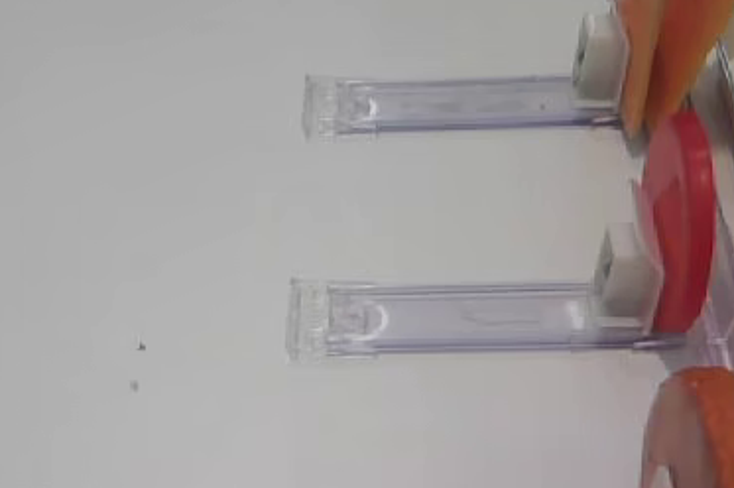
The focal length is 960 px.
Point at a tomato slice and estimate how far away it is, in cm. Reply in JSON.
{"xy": [677, 221], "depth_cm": 35.4}
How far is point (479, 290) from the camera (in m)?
0.43
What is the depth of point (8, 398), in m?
0.41
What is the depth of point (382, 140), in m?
0.49
